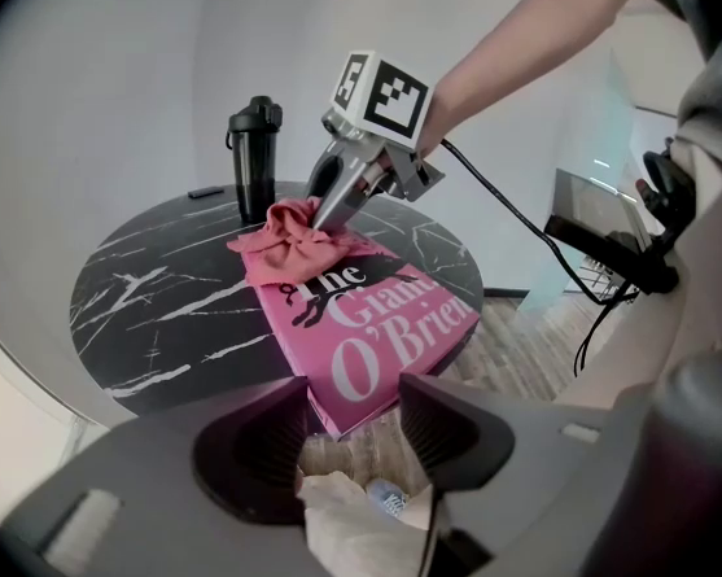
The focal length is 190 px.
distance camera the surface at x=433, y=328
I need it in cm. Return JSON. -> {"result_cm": 15.3}
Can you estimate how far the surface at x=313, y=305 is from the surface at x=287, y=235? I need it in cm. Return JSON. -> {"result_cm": 9.1}
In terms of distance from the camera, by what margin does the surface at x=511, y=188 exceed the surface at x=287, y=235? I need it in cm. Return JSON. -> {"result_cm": 75.8}
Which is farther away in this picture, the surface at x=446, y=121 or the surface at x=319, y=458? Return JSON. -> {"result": "surface at x=319, y=458"}
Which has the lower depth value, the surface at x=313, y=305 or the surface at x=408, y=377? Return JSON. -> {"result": "surface at x=408, y=377"}
